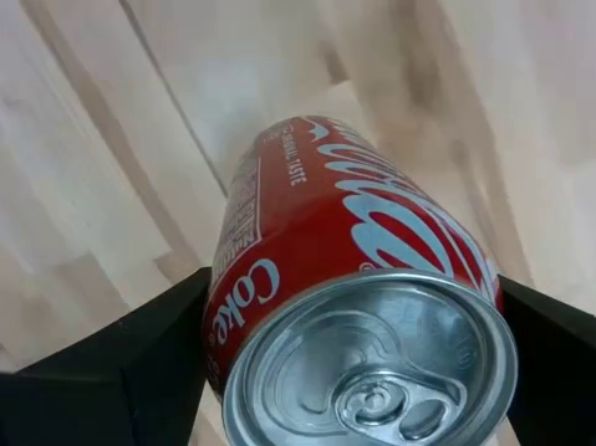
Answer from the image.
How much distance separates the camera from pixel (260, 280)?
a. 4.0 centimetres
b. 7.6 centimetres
b
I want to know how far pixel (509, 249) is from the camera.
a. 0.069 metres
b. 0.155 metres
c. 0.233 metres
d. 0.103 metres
c
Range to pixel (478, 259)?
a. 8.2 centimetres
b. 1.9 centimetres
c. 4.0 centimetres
a
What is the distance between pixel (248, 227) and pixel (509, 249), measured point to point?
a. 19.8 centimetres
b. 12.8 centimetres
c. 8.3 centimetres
a
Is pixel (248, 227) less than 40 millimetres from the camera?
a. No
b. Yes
a
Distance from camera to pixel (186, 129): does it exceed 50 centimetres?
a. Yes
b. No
b
